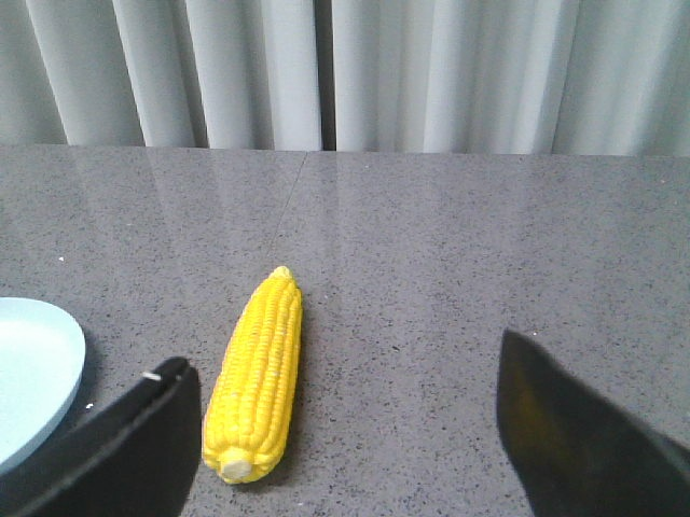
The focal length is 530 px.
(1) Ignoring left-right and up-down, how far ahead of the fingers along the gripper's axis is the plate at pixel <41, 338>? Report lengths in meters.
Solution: 0.250 metres
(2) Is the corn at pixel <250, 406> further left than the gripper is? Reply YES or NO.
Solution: YES
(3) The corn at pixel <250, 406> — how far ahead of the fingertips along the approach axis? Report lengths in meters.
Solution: 0.144 metres
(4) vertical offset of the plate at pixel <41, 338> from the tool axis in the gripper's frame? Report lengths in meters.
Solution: 0.134 metres down
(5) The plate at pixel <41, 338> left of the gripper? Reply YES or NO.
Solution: YES
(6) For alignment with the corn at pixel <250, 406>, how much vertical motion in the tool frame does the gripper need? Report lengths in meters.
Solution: 0.114 metres down
